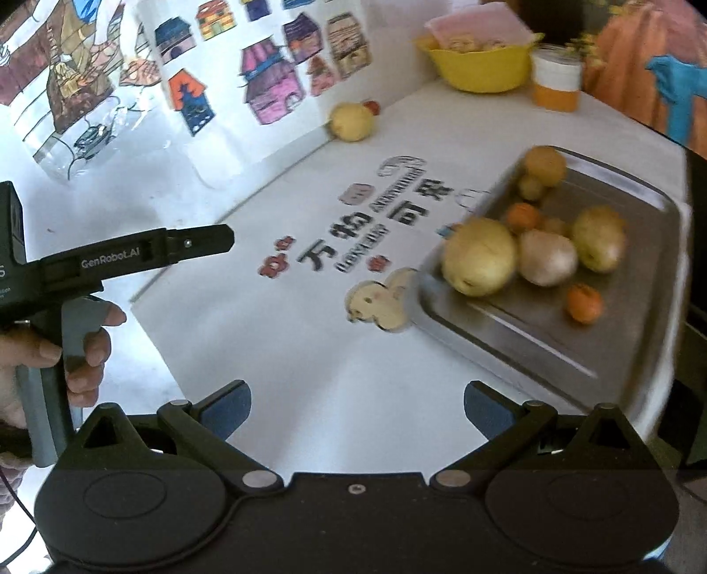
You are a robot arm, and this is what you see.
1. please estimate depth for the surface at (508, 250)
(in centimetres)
~22.0cm
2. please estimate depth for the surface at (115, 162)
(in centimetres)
~25.7cm
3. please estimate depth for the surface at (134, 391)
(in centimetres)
~33.2cm
